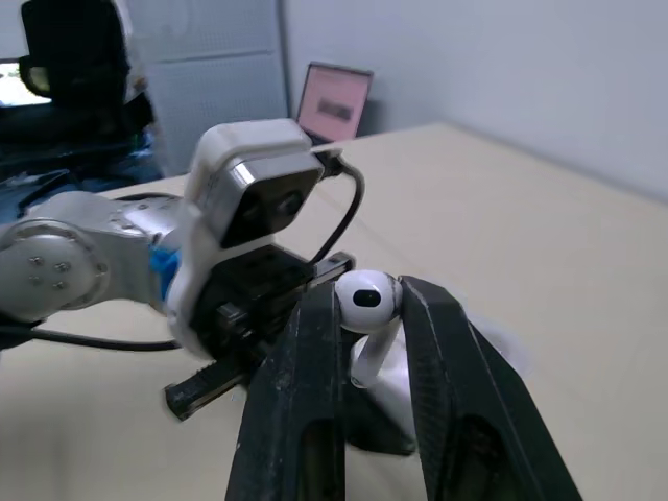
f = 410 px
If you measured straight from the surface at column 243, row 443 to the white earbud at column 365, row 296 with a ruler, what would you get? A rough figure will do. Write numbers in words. Four centimetres
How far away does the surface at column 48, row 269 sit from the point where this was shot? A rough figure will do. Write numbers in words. Twenty-one centimetres
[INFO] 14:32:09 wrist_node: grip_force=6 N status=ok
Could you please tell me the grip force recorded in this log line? 6 N
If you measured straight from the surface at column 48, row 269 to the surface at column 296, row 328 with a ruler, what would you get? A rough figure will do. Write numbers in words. Twenty centimetres
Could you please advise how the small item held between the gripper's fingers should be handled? Hold it gently but securely, as squeezing too hard could damage it and it could easily slip.
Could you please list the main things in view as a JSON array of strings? ["earbud", "gripper fingers", "robot arm", "table", "laptop", "office chair", "cable"]
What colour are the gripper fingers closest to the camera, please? The gripper fingers closest to the camera are black.
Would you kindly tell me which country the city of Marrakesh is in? Marrakesh is in Morocco.
